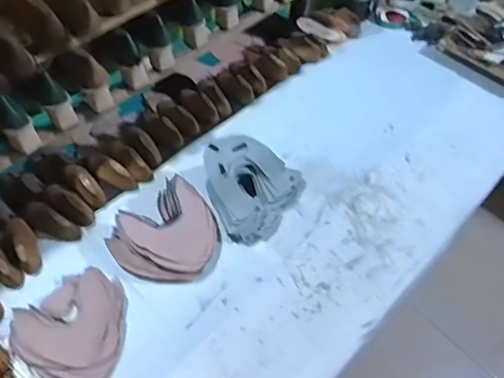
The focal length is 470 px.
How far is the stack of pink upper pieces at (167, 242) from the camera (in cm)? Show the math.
Edges: (121, 267), (211, 209)
Actual size ≈ 21.5 cm
Size in pixels = √((211 - 121)² + (267 - 209)²) = 107 px
Distance = focal length · actual size / size in pixels = 470 · 21.5 / 107 = 94.4 cm
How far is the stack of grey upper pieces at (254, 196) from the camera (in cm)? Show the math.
Edges: (249, 136), (249, 245)
Actual size ≈ 23.0 cm
Size in pixels = 245 - 136 = 109 px
Distance = focal length · actual size / size in pixels = 470 · 23.0 / 109 = 99.2 cm
